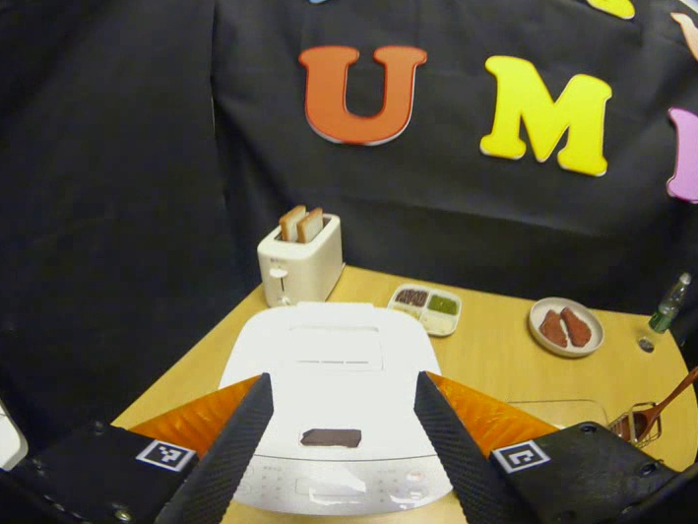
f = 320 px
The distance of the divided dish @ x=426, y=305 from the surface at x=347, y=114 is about 52.8 cm.
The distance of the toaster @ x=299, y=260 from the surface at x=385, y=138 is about 39.5 cm.
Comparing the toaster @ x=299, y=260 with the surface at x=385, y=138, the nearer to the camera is the toaster @ x=299, y=260.
